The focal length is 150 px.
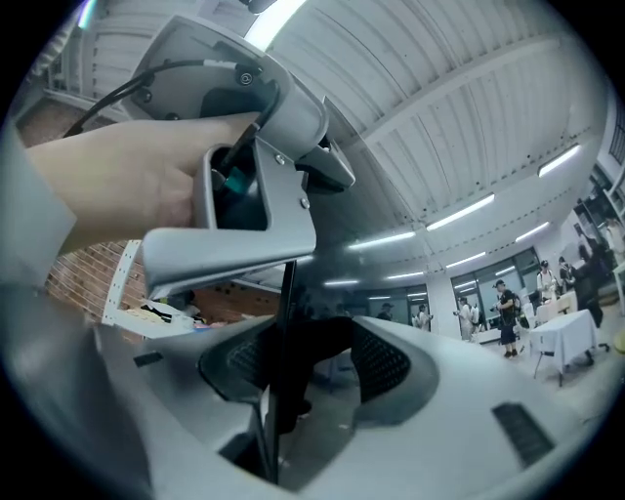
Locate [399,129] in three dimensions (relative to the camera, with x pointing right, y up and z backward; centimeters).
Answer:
(91.2, 128.0, -122.2)

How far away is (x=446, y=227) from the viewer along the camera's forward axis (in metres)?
2.53

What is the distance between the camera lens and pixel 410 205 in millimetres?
2194

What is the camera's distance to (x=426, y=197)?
199.2cm

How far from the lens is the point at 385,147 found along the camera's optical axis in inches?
57.15

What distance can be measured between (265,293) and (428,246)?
391.9 centimetres

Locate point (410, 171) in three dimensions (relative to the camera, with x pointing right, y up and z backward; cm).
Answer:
(127.1, 101.7, -165.8)

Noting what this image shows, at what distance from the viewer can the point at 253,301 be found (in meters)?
1.19

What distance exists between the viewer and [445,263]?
3858 mm

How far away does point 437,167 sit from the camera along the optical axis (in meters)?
1.51

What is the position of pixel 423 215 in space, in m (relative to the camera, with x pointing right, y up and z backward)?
(1.968, 0.581, -2.330)

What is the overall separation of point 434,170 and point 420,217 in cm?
101.3

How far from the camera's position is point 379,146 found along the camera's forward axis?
1455 mm

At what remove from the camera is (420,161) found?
1.50 m
